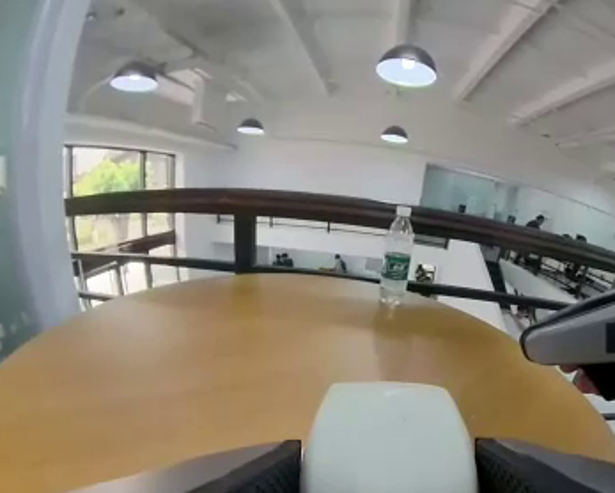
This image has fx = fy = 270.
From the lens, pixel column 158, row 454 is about 211mm away.
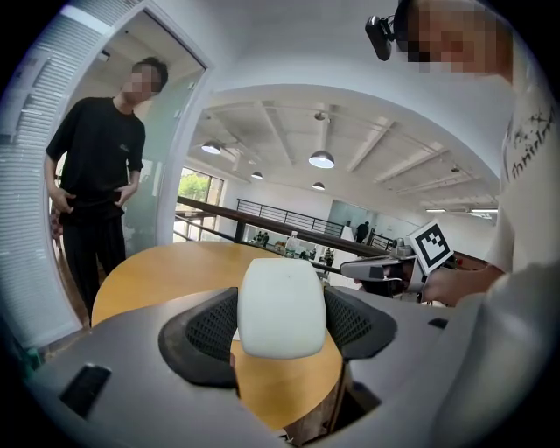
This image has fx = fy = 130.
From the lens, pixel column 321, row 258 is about 5724mm away.
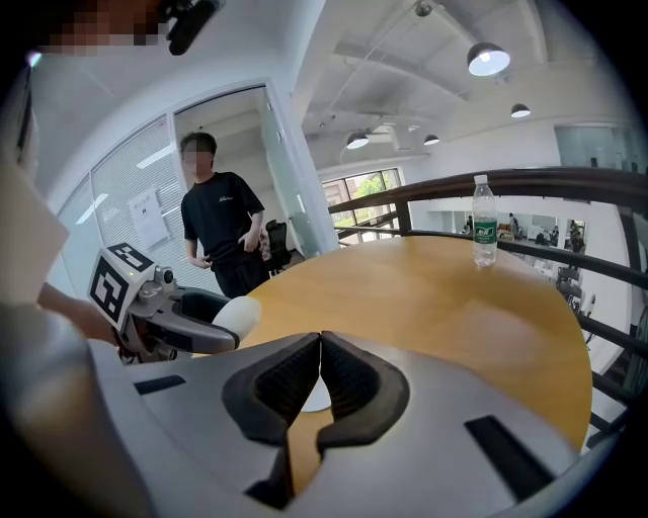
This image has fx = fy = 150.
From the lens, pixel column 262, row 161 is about 3248mm away.
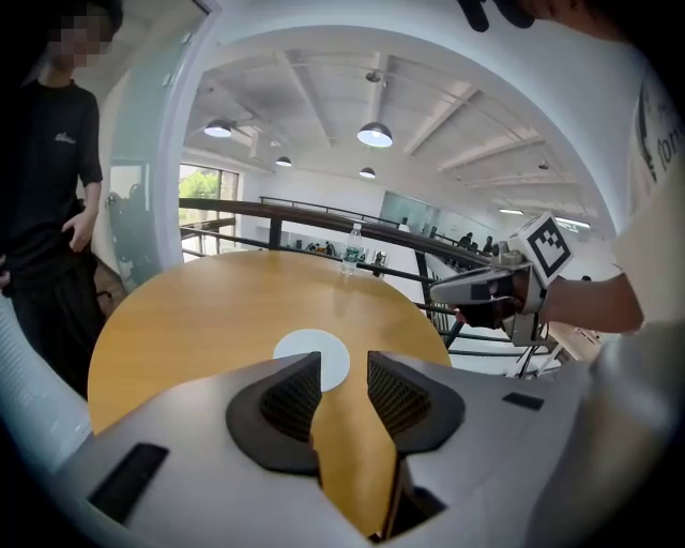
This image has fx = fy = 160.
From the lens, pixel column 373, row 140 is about 1978mm away.
